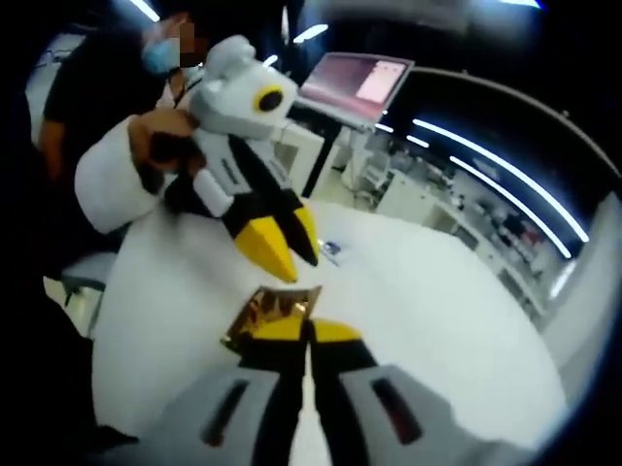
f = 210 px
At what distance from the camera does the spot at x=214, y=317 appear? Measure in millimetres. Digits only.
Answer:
130
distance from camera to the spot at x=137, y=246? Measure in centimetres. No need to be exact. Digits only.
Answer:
14
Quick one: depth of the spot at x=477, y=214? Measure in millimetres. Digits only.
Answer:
3316
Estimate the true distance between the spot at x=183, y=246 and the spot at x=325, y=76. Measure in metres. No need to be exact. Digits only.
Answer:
0.65
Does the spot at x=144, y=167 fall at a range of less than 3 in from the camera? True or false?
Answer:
False.
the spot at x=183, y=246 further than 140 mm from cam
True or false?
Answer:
True.
